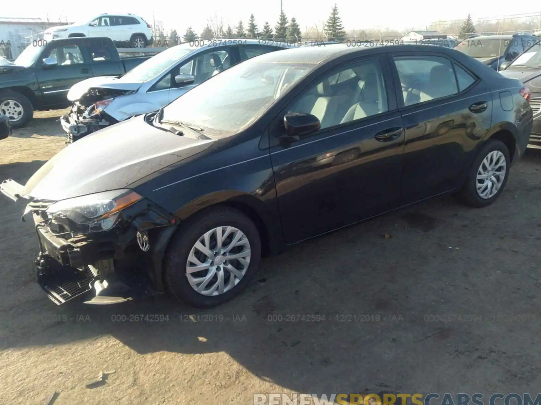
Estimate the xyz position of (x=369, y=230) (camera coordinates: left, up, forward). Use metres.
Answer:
(-0.98, -0.28, 4.56)

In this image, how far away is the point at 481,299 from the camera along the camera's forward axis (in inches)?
133

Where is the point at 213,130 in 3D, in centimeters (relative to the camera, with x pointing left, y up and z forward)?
(45, 57, 358)

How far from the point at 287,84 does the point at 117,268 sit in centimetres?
189

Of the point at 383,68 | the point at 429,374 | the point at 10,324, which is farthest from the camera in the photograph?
the point at 383,68

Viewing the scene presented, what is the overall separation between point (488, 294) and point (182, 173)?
240 centimetres

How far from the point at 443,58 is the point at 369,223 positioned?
1.74m

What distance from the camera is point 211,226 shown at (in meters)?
3.12

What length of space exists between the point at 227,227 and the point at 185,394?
1126 millimetres

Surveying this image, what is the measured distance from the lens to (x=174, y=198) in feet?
9.72

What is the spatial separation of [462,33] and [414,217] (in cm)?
3952

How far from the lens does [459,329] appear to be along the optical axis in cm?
304

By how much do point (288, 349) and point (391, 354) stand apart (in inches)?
25.1

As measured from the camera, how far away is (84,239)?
2.85m

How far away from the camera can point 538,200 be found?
5.18 metres

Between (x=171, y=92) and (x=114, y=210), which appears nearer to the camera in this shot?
(x=114, y=210)

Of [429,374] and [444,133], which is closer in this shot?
[429,374]

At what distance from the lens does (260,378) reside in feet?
8.79

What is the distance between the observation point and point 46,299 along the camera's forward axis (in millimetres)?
3471

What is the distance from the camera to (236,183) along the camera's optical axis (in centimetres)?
316

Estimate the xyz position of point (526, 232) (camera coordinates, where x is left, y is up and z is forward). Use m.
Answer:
(-2.43, -0.28, 4.41)

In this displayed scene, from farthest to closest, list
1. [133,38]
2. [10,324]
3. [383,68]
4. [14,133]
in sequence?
[133,38] > [14,133] > [383,68] > [10,324]

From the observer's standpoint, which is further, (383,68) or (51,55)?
(51,55)
